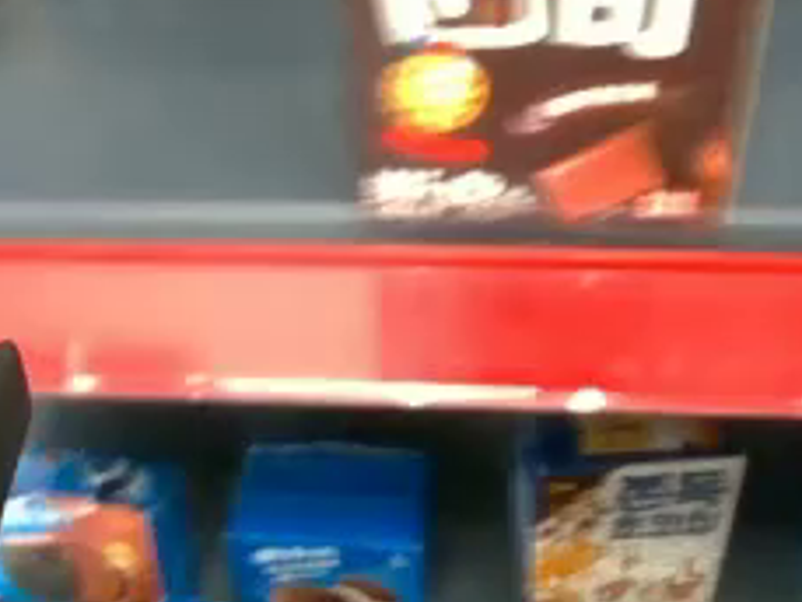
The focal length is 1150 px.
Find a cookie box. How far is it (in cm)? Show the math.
Position in the image: (330, 498)
Opposite edges: (225, 537), (425, 542)
Size in pixels = √((425 - 225)² + (542 - 537)²) = 200 px
True size ≈ 10.5 cm
Distance from the camera = focal length × true size / size in pixels = 1150 × 10.5 / 200 = 60.4 cm
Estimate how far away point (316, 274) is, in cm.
28.5
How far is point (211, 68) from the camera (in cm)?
34.4
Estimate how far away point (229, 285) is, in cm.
29.0
